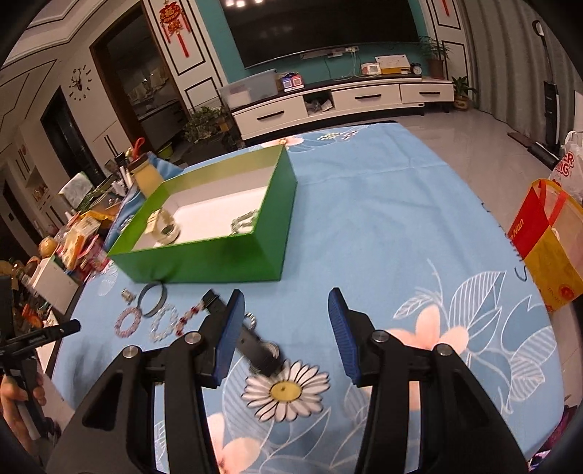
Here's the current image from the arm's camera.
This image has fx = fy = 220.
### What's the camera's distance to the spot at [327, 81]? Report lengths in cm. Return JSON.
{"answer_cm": 158.5}

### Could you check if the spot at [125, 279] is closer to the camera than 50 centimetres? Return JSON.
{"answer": true}

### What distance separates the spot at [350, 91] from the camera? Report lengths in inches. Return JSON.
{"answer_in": 58.7}

